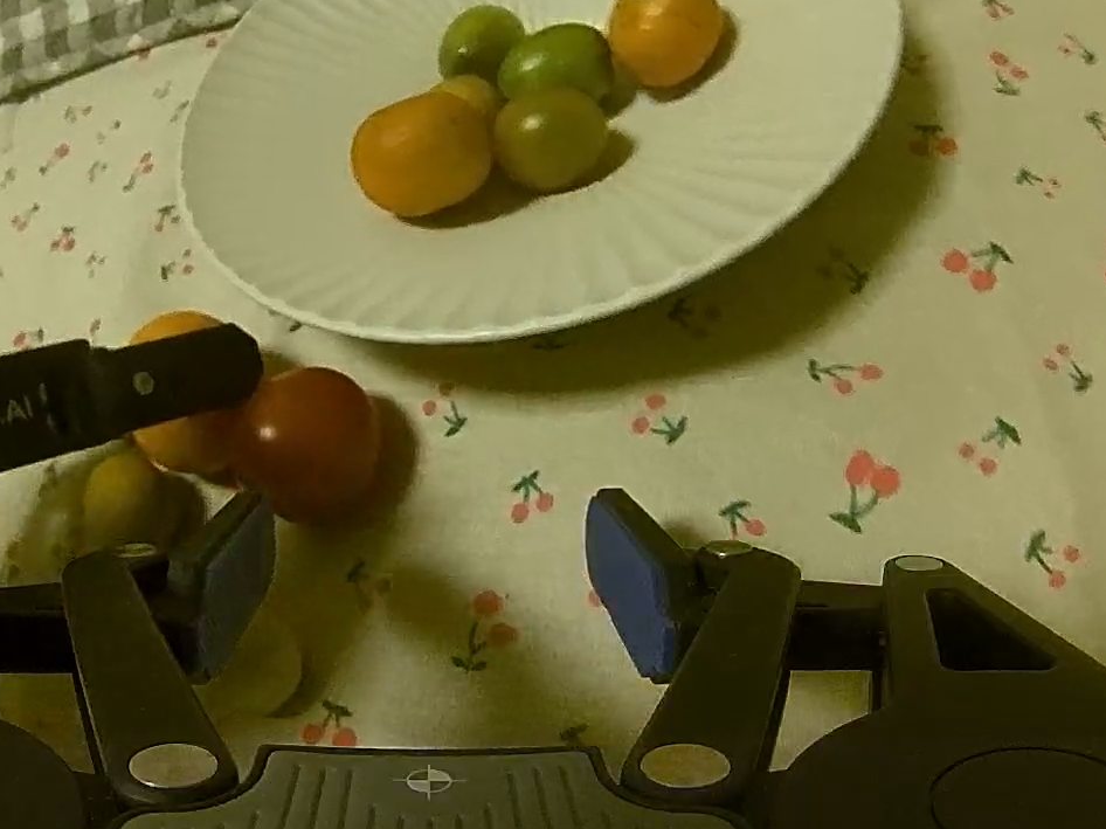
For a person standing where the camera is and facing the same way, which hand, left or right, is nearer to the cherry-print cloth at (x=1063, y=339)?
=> Right
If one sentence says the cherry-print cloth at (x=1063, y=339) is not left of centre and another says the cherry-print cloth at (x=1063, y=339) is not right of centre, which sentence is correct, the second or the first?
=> The first
